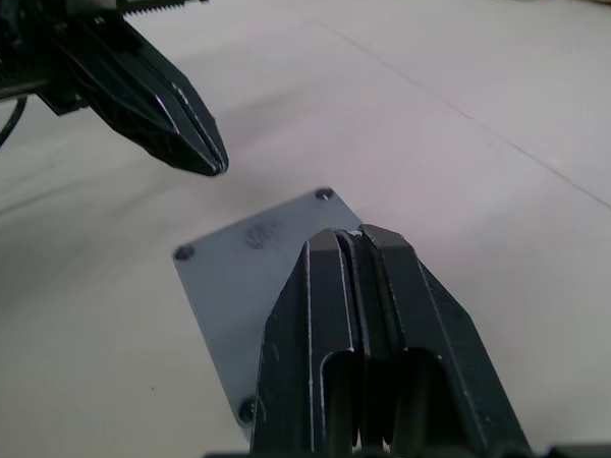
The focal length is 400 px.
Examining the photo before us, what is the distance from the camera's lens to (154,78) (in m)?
0.137

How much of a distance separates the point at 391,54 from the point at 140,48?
0.279m

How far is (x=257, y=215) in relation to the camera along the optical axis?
0.514 ft

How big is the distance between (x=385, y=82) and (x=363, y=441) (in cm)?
31.2

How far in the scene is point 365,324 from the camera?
0.206ft

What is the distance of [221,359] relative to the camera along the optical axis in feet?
0.387

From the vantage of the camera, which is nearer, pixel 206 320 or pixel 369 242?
pixel 369 242

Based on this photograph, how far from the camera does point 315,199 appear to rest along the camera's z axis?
0.163 metres

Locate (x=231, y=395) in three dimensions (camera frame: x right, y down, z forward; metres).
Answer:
(-0.020, 0.046, 0.110)

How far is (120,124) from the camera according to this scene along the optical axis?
0.132 metres

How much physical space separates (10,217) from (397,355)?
0.273 metres

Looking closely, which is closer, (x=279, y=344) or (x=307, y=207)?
(x=279, y=344)

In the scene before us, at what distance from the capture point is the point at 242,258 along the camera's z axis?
143mm

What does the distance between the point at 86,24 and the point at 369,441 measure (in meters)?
0.153

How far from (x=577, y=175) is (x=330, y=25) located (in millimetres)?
289

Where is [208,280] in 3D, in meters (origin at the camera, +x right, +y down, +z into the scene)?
(-0.033, 0.018, 0.137)

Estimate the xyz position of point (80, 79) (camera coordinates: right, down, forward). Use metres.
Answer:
(-0.075, -0.050, 0.133)

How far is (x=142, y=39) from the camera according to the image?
0.473ft

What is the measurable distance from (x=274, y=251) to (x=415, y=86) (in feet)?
0.783

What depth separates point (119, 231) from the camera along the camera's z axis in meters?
0.228

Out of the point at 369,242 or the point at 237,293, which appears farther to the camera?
the point at 237,293
